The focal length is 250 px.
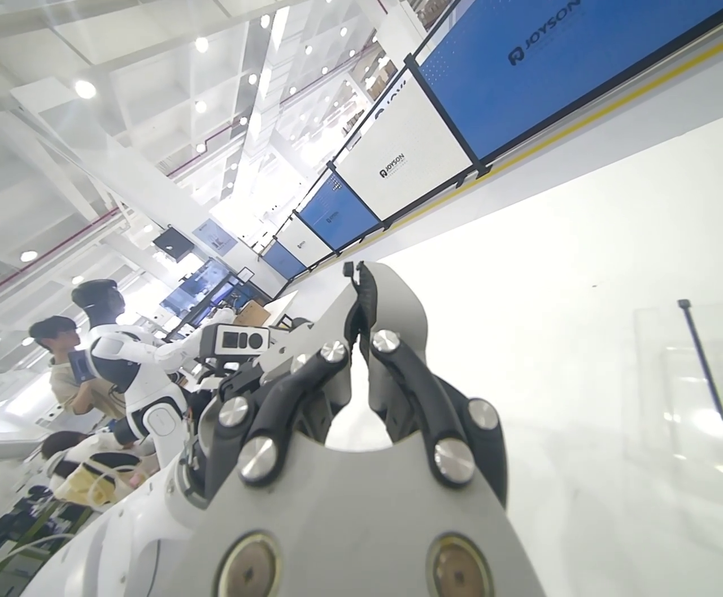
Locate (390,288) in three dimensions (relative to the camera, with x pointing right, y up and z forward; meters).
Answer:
(0.006, -0.003, 0.114)

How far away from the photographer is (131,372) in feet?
3.535

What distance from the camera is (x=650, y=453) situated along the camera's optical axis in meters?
0.157

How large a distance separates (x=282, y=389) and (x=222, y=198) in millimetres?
6207

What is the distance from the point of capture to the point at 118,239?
413.8cm

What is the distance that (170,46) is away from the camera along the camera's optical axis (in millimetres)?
3028

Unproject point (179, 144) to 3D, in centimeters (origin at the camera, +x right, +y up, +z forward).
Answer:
(-327.6, 226.9, 417.0)

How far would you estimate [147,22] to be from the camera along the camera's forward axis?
282.7 centimetres

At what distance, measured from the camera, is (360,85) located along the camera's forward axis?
5.493 m

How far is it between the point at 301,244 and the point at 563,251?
421.2 cm

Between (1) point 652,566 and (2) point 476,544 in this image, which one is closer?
(2) point 476,544

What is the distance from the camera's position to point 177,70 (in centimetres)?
352.2

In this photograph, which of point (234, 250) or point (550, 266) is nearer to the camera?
point (550, 266)

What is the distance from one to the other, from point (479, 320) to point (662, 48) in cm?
223.4

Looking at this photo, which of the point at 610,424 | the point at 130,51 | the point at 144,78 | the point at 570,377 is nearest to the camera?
the point at 610,424

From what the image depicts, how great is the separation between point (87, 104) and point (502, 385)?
468.0cm

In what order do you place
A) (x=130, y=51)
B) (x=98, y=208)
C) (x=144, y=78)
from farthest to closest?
1. (x=98, y=208)
2. (x=144, y=78)
3. (x=130, y=51)

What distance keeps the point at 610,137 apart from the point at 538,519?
6.613ft

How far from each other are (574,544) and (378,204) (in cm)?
300.2

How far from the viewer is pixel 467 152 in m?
2.146

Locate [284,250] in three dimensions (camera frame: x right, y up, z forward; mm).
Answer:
(-1651, 553, 4472)

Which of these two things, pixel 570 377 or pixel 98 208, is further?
pixel 98 208

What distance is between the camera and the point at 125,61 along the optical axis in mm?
2825
